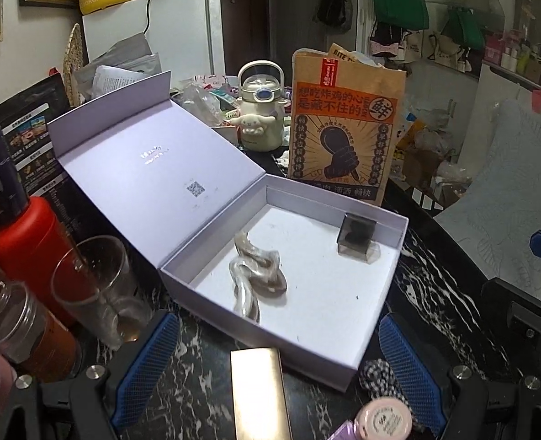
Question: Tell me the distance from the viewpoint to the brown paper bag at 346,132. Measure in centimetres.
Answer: Looks like 36.3 centimetres.

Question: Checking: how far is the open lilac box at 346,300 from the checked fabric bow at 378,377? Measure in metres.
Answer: approx 0.107 metres

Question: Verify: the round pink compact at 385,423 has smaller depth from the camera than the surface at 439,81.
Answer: yes

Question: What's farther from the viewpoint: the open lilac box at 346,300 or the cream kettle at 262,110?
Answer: That would be the cream kettle.

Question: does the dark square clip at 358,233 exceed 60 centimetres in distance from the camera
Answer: no

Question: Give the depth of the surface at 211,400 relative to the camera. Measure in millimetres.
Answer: Depth: 224 millimetres.

